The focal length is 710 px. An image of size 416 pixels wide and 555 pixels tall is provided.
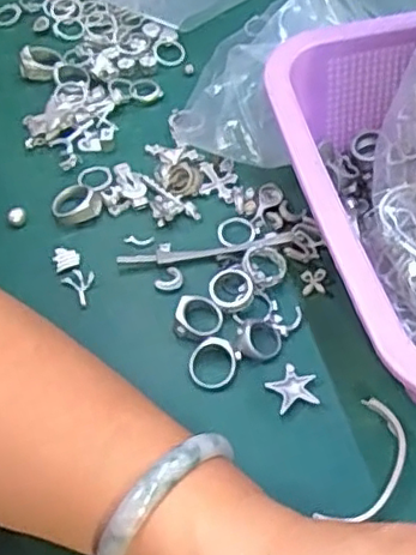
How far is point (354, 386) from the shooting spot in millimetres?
342

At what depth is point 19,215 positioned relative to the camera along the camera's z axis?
405mm

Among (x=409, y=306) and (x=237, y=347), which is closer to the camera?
(x=409, y=306)

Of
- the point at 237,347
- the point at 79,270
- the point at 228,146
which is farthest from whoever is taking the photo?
the point at 228,146

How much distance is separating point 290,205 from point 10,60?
226 millimetres

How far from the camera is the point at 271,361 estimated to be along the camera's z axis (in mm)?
352

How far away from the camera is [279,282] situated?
14.90 inches

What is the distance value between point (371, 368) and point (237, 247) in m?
0.099

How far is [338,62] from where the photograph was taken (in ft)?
1.246

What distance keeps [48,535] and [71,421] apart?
0.054 metres

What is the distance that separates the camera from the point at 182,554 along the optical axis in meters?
0.243

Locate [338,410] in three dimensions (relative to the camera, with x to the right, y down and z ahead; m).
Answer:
(0.063, 0.064, 0.339)

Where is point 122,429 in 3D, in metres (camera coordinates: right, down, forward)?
(-0.032, 0.058, 0.272)

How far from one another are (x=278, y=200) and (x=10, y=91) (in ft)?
0.648

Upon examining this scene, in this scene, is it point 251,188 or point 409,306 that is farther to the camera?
point 251,188

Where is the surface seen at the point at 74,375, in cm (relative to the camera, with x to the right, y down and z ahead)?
(-5.3, 4.0, 28.6)

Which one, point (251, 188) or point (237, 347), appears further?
point (251, 188)

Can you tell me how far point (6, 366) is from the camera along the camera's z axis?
11.18 inches

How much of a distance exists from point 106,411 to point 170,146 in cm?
20.8

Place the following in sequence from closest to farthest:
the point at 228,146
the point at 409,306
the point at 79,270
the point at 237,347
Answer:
the point at 409,306, the point at 237,347, the point at 79,270, the point at 228,146

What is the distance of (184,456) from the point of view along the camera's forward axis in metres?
0.258

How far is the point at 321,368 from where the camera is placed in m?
0.350

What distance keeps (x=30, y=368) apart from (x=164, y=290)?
0.108 m
